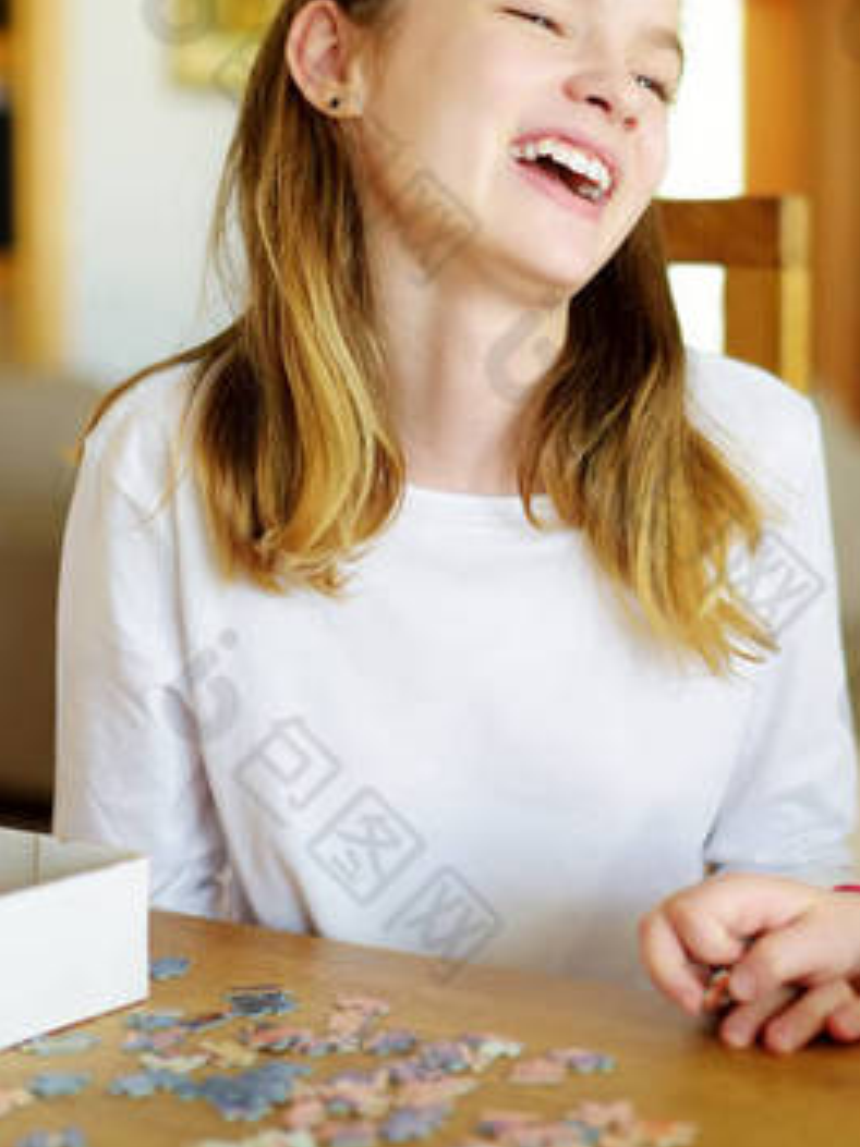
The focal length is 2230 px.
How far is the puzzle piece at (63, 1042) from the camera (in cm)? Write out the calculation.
Edge pixels: (21, 1052), (96, 1036)
True size ≈ 2.9 cm
Apparent size = √((96 - 21)² + (1052 - 1036)²) = 77 px
Distance = focal length · true size / apparent size = 2230 · 2.9 / 77 = 84.0 cm
